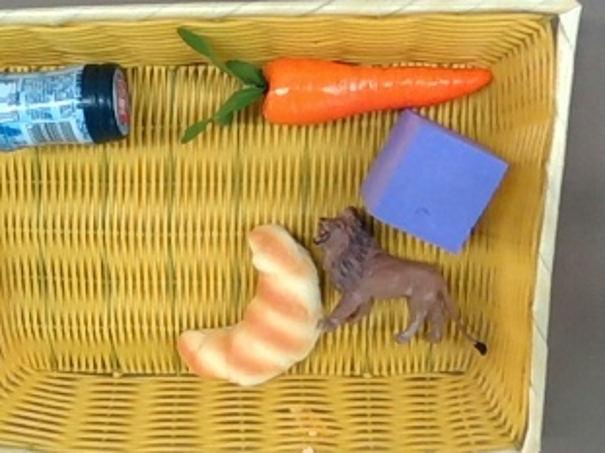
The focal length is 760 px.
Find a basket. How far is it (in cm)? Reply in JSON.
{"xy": [67, 259], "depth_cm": 51.5}
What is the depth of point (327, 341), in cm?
52.4
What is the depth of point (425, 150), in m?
0.435
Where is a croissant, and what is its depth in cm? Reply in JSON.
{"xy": [275, 335], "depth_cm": 49.0}
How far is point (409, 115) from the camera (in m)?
0.453
